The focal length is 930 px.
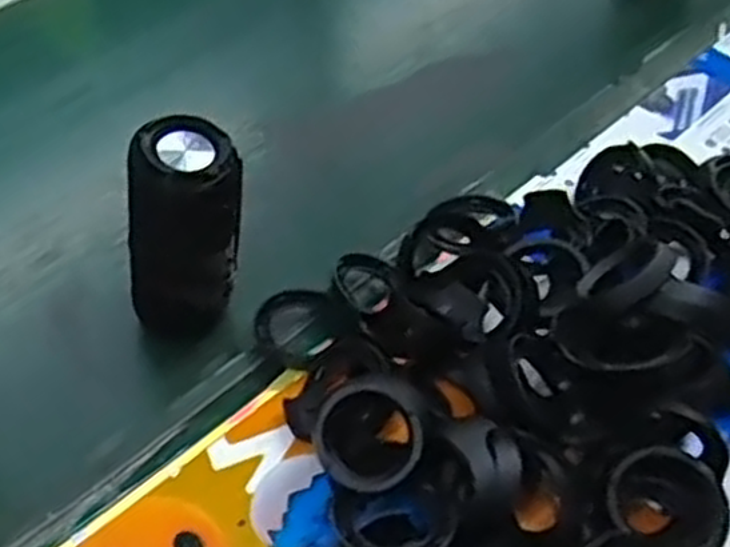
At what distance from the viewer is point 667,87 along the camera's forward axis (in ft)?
2.636

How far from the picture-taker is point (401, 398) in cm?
49.9

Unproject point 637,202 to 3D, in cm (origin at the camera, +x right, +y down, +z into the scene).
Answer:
(17.3, -4.8, 65.6)

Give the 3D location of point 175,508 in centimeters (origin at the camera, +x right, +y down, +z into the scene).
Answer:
(-10.6, 13.1, 51.2)

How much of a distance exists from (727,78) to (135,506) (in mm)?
592

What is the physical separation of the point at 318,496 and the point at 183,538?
78mm

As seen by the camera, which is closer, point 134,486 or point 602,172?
point 134,486

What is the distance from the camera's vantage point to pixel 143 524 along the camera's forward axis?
501 mm

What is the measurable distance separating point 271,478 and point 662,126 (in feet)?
1.432

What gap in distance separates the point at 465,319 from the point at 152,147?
22.1cm

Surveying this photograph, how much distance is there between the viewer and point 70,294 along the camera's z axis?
613 millimetres

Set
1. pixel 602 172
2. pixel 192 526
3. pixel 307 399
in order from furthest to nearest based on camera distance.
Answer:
1. pixel 602 172
2. pixel 307 399
3. pixel 192 526

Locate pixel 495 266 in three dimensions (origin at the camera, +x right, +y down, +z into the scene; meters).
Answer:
(0.076, -0.005, 0.591)

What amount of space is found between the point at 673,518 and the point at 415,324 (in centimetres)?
16.1

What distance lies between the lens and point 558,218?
0.657 meters

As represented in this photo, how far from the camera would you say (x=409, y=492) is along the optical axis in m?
0.507

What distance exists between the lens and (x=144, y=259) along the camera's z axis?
0.553 metres

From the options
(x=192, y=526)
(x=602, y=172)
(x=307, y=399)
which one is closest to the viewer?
(x=192, y=526)

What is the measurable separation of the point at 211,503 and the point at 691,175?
40.0 centimetres

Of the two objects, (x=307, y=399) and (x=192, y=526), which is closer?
(x=192, y=526)

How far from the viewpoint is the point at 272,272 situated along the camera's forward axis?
36.26 inches

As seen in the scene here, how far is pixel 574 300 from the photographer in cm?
57.4
